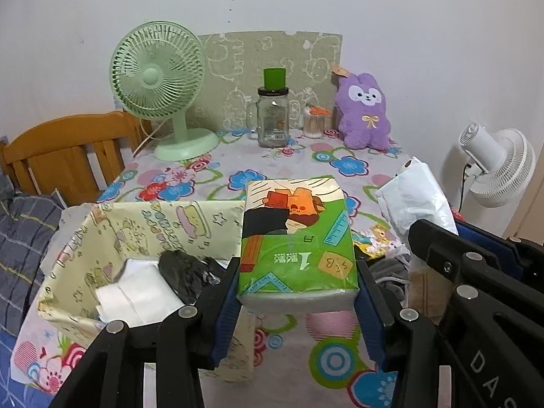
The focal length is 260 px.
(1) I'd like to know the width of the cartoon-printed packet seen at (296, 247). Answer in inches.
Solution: 2.0
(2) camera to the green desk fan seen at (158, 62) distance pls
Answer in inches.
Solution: 15.1
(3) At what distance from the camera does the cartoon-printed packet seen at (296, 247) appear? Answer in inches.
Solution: 4.4
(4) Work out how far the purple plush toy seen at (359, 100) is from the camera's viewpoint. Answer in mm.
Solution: 594
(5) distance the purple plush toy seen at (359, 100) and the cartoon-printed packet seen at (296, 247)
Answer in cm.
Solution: 57.3
